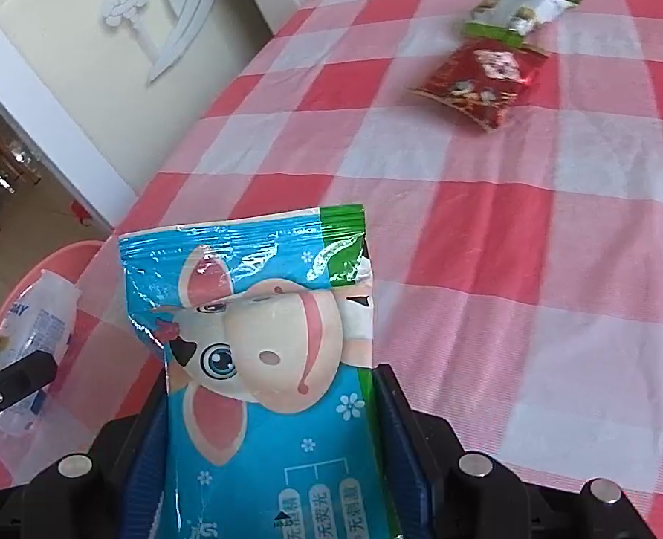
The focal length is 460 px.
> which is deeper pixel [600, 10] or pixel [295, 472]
pixel [600, 10]
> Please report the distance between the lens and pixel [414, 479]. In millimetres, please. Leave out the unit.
80
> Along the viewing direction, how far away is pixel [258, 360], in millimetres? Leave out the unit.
110
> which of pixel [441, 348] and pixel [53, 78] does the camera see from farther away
pixel [53, 78]
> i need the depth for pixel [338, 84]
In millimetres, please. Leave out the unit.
285
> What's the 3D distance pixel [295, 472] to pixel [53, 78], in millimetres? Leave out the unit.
498
